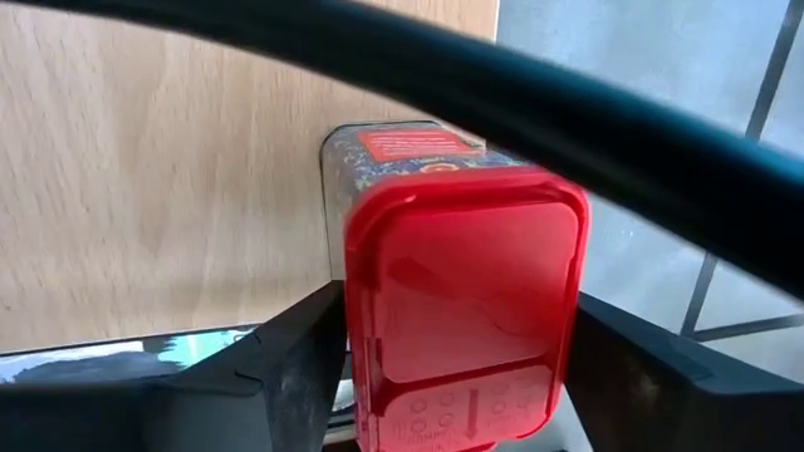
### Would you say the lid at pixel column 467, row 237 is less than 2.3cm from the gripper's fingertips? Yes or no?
No

